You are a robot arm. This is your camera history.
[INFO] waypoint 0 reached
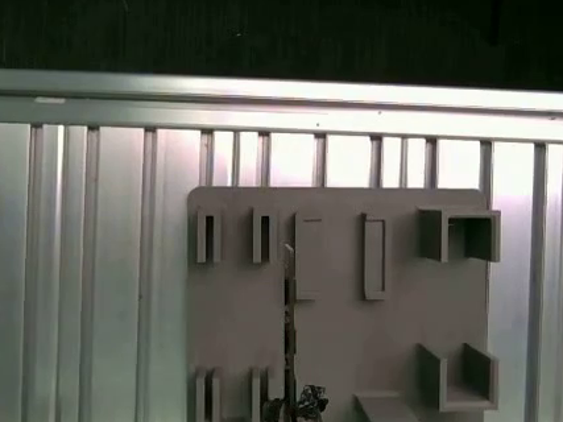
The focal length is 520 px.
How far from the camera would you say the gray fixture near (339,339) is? The gray fixture near (339,339) sits about 36.3 centimetres away.
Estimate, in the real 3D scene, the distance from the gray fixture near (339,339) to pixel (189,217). Approximately 13.3 centimetres.
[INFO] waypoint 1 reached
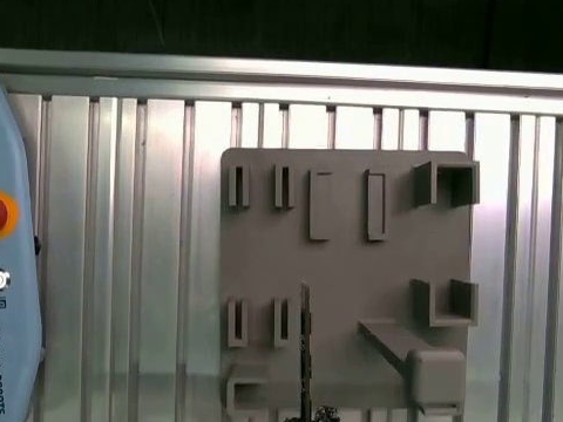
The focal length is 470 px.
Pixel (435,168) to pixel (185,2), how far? Looks like 106.2 centimetres.
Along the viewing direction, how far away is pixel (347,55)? Close to 122.2 centimetres.
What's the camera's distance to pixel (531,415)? Around 38.7 centimetres.
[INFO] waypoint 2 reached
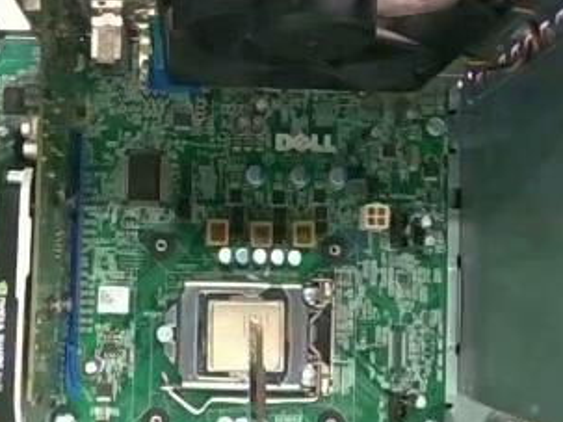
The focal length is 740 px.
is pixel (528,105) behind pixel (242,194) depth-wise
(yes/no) No
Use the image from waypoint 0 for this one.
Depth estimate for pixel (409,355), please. Close to 36.6 centimetres.
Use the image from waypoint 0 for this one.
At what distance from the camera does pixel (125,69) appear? The depth is 114.0 centimetres.
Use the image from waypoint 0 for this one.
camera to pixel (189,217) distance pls Maybe 35.5 centimetres.
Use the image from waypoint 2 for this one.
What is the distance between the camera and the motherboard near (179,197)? Approximately 31.7 centimetres.
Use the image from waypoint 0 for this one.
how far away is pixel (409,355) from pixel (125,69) roughly 98.0 centimetres
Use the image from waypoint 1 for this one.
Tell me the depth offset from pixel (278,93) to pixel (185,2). Close to 82.2 centimetres.
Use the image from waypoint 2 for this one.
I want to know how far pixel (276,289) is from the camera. Close to 31.3 centimetres.
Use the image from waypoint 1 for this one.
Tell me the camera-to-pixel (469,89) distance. Looks like 40.1 centimetres.
